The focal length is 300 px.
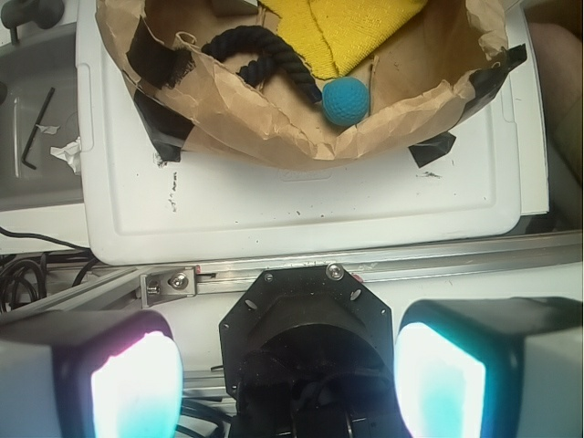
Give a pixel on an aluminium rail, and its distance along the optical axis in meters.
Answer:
(365, 265), 0.284 meters

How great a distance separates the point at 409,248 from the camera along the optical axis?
0.923 ft

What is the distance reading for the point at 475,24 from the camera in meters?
0.17

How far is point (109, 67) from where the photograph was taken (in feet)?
0.91

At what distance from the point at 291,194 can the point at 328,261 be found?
7.2 centimetres

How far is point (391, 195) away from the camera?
28.0 cm

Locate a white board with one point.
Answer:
[301,205]

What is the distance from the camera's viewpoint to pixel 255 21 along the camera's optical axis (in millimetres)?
282

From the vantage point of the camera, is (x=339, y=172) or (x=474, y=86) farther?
(x=339, y=172)

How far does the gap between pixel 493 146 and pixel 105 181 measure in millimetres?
375

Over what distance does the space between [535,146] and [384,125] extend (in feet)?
0.78

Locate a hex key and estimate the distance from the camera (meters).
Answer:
[36, 128], 0.297 meters

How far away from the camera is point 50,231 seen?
292mm

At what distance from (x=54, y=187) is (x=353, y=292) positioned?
0.32 m

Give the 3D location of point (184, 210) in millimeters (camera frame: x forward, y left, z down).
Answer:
(281, 88, -12)

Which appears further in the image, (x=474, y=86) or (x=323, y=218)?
(x=323, y=218)

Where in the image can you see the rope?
[267,40]

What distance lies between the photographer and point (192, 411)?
0.939 ft

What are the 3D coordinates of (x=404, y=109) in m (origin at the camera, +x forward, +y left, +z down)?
(0.155, -0.066, -0.060)

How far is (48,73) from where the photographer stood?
29.5 centimetres
